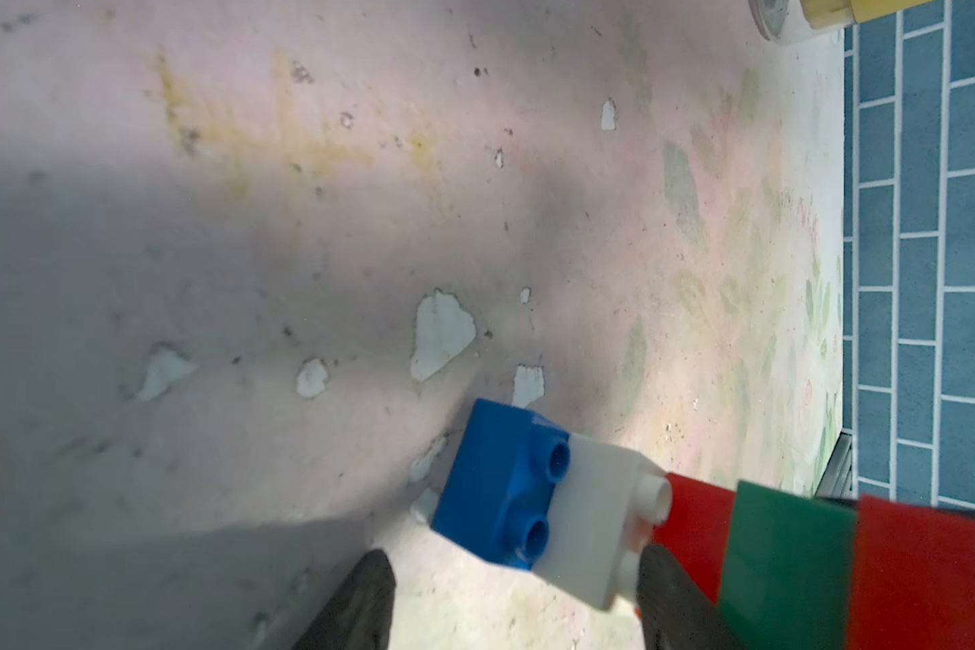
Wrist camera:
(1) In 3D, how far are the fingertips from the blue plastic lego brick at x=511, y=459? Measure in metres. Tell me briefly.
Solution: Measured from the fingertips, the blue plastic lego brick at x=511, y=459 is 0.017 m away.
